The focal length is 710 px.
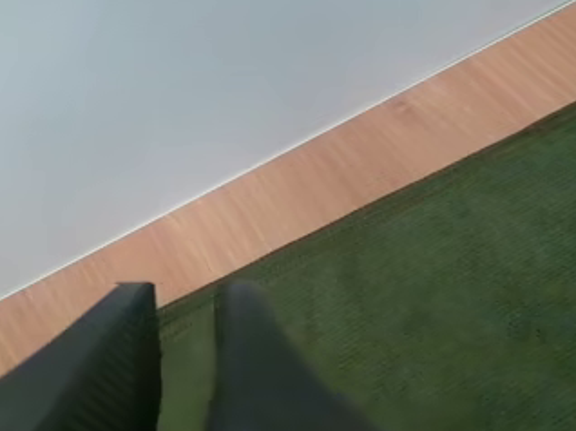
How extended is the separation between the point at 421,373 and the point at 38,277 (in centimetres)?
18.1

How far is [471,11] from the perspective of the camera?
0.34 m

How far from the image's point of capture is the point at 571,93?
35.8 centimetres

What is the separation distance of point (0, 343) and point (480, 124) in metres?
0.25

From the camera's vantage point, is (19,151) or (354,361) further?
(354,361)

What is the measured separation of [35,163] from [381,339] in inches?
6.16

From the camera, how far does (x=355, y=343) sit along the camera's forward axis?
300 mm

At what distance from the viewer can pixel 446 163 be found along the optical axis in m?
0.35

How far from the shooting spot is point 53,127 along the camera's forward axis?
261 mm

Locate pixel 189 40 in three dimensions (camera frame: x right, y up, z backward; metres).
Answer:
(-0.037, 0.066, -0.260)

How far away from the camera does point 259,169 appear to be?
35.4cm

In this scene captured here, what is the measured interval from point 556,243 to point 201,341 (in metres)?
0.16

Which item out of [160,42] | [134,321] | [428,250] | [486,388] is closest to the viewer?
[134,321]

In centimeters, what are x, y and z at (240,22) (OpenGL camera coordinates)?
(-1.9, 7.5, -26.7)

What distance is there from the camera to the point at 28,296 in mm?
333

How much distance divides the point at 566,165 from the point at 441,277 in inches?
3.42

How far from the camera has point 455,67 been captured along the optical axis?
1.221 ft

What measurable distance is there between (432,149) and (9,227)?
7.90 inches

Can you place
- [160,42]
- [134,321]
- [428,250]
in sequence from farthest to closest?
[428,250]
[160,42]
[134,321]

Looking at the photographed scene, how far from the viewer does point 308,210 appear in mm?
341

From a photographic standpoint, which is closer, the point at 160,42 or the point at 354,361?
the point at 160,42

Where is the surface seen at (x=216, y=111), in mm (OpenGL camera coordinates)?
(-31, 46, -305)
